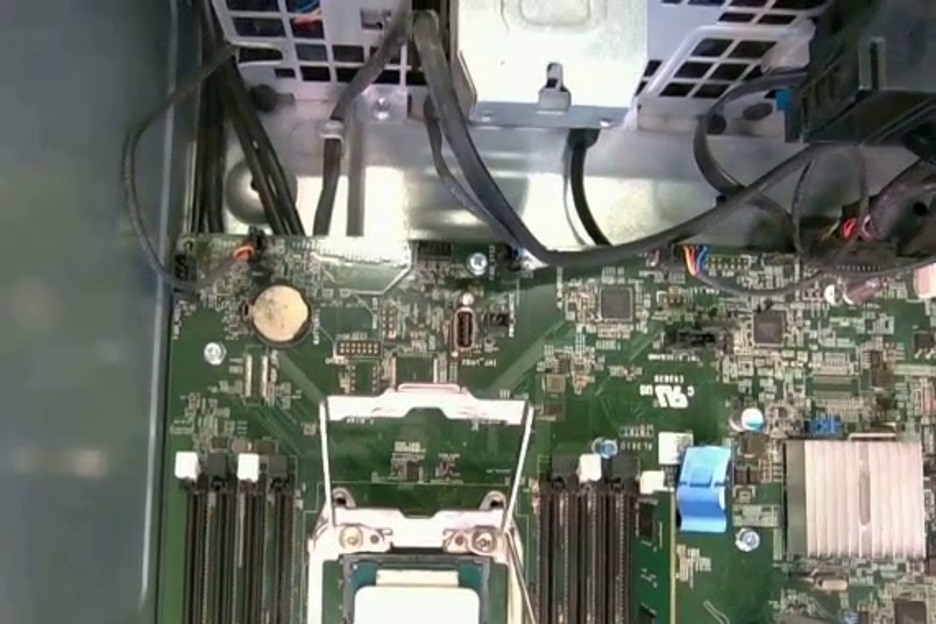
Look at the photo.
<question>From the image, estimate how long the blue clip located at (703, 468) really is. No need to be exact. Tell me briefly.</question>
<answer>Judging from the image, the blue clip located at (703, 468) is about 3 cm long.</answer>
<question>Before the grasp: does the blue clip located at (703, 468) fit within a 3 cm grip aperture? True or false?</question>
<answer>true</answer>
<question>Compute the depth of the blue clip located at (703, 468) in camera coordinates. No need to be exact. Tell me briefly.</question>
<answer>The z-distance from the camera to the blue clip located at (703, 468) is 23 cm.</answer>
